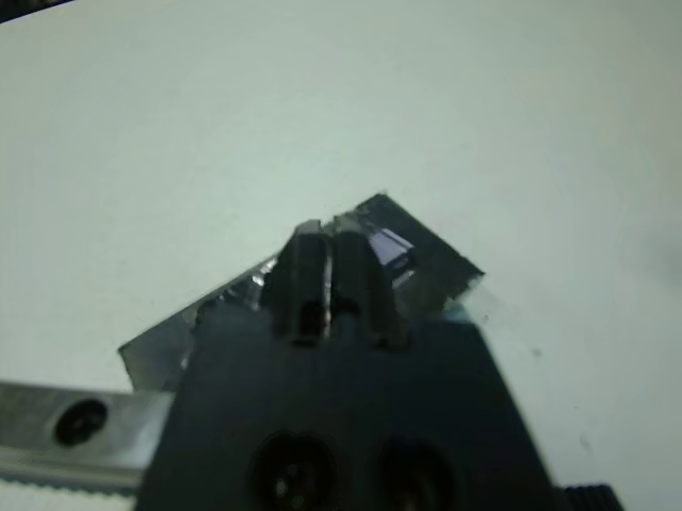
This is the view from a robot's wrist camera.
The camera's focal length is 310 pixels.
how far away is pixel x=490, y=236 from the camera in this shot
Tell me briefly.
Somewhere near 14.8 cm.
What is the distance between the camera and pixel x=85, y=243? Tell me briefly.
14.7 cm, roughly.
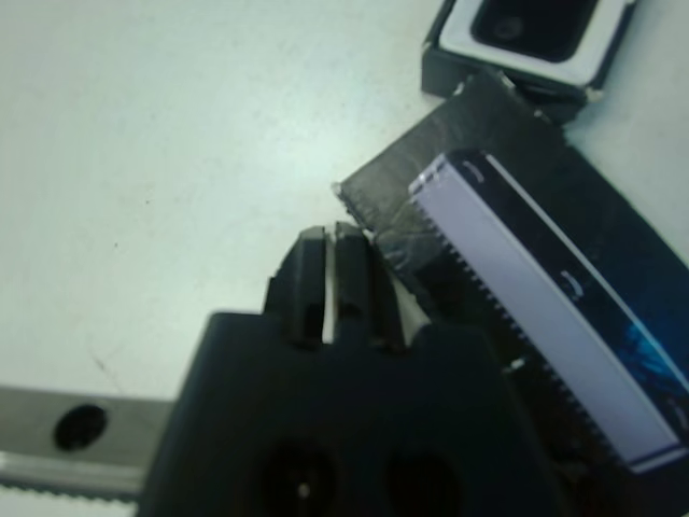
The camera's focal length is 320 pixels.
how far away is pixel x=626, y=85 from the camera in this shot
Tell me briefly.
Somewhere near 10.9 cm.
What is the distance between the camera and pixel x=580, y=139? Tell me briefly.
11.0 cm, roughly.
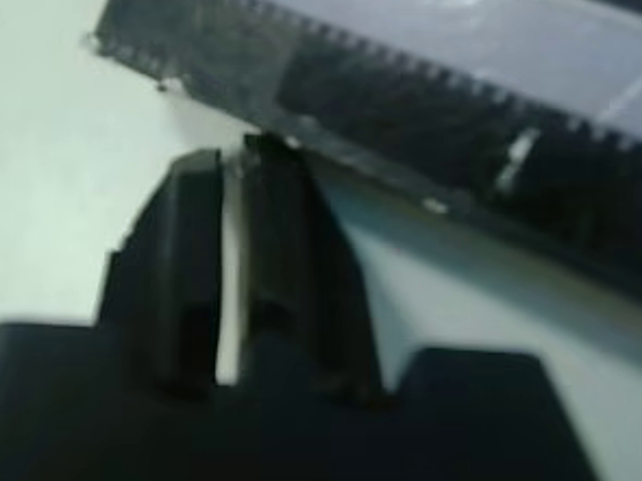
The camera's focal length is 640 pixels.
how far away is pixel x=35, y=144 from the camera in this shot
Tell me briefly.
Somewhere near 13.9 cm.
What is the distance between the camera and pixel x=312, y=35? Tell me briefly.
10.0 cm, roughly.
